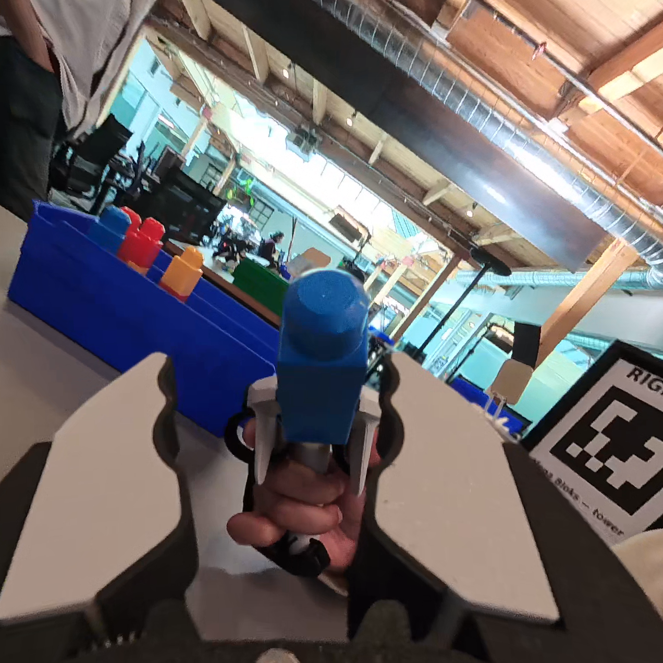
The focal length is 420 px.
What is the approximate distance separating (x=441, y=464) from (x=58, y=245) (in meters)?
0.43

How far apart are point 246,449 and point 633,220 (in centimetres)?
439.5

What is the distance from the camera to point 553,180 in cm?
385.9

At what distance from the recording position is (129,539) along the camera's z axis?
61mm

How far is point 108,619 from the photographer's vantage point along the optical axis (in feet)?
0.18

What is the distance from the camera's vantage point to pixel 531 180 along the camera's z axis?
169.19 inches

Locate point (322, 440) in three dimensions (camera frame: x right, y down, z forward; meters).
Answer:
(-0.006, 0.053, 0.191)

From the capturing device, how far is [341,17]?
364.1 centimetres

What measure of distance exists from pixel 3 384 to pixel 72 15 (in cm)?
143.3

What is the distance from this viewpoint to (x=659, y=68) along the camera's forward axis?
3060 mm

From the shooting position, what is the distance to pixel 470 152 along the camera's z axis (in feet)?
14.01

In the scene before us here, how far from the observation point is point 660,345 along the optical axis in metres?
4.61

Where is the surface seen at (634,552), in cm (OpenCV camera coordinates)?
(30.9, 23.6, 45.1)

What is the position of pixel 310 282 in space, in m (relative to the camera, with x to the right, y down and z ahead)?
(-0.008, -0.014, 0.135)

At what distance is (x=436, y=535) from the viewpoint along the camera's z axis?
0.07m

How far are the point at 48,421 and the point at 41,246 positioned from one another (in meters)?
0.20

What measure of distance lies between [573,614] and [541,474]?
29 mm
